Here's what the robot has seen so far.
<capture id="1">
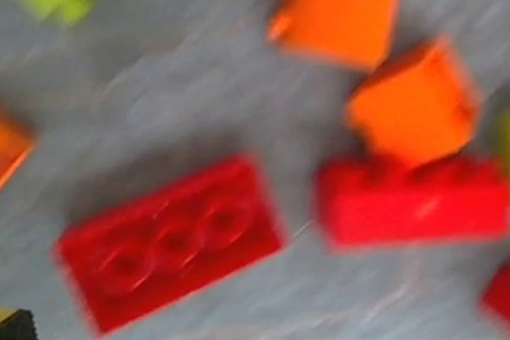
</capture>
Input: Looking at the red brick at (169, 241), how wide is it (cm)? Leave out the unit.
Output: 3.4
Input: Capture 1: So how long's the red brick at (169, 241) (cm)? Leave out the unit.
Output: 6.3
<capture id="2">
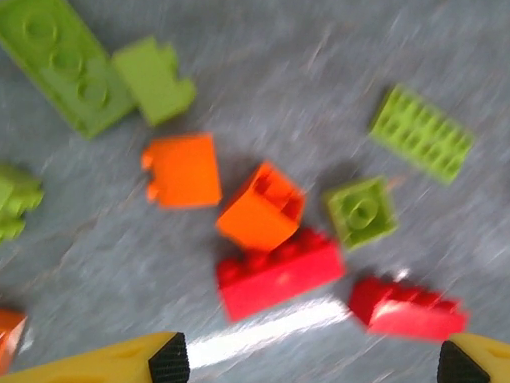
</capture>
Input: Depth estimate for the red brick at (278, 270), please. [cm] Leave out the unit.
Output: 19.4
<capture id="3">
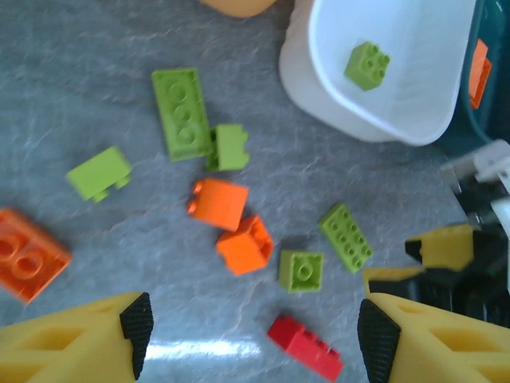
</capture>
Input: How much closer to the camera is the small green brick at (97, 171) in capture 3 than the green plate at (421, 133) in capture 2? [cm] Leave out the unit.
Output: 4.4
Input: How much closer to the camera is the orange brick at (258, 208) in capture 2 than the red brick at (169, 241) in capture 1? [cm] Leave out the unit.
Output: 3.1
